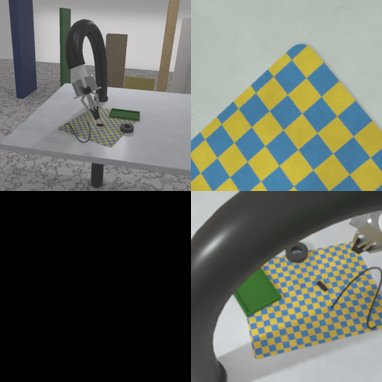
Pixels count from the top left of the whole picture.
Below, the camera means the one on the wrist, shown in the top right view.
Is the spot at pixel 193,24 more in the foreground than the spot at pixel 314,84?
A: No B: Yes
A
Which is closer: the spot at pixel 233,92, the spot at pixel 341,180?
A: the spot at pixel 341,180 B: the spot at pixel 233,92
A
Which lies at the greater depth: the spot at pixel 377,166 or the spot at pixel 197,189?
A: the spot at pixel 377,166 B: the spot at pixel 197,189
B
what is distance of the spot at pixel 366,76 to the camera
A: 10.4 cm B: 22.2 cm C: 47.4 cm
B
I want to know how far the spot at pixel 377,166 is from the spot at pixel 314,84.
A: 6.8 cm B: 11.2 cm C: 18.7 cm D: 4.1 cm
A
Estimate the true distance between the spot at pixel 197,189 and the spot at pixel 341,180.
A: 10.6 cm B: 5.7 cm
A
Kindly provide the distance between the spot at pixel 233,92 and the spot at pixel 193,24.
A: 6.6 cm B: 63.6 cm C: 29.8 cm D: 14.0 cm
A
